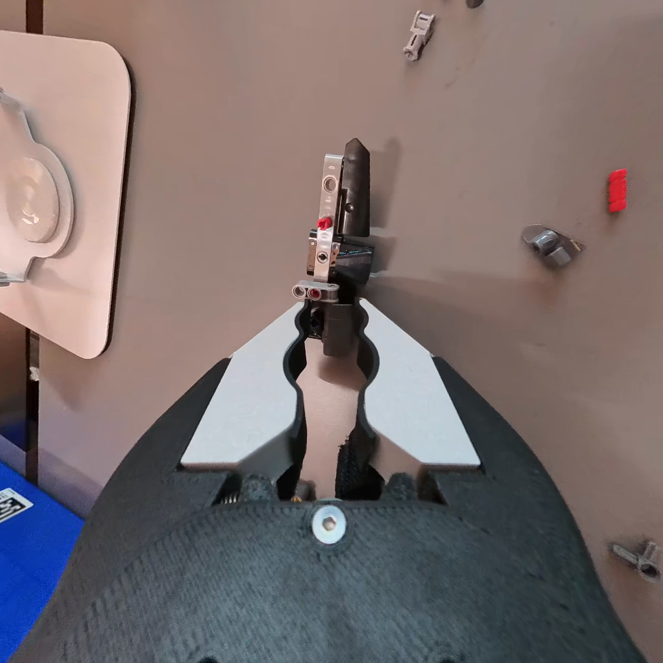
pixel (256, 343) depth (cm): 10.1
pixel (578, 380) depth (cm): 12.8
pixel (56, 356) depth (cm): 25.5
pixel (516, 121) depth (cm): 12.2
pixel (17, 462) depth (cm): 30.7
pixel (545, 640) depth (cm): 3.8
